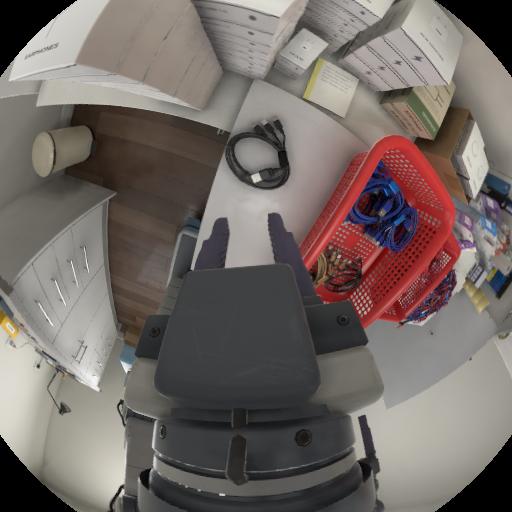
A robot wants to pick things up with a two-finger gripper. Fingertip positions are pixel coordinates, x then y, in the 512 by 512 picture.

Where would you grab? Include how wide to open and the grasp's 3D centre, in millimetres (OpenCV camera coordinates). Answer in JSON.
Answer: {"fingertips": [[235, 185], [261, 158]], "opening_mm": 57, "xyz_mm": [-12, -124, 260]}

